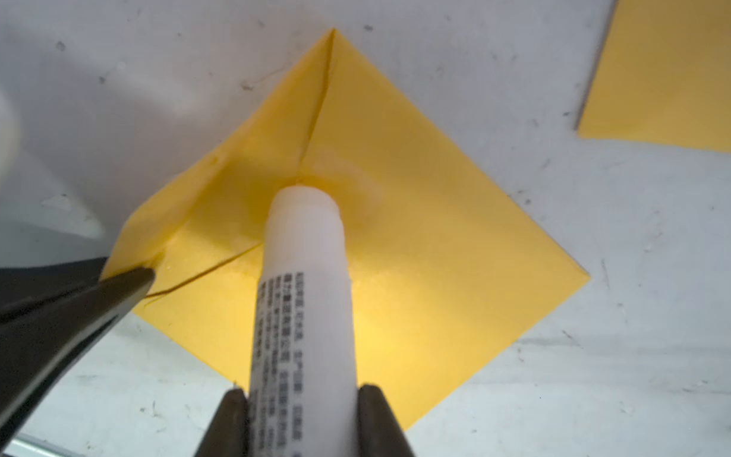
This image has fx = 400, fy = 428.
The spot at pixel column 340, row 238 lies at roughly 11.0 cm from the camera.
The estimated distance from the spot at pixel column 45, row 110 to the spot at pixel column 672, row 413 is 23.4 cm.
Looking through the camera, the spot at pixel column 672, row 413 is about 17.4 cm away.
Along the camera's viewing axis, the spot at pixel column 509, row 235 is 13.4 cm out.
The camera depth at the spot at pixel column 681, row 440 is 18.1 cm.
Of the spot at pixel column 45, row 110 and the spot at pixel column 688, row 384, the camera is closer to the spot at pixel column 45, row 110.
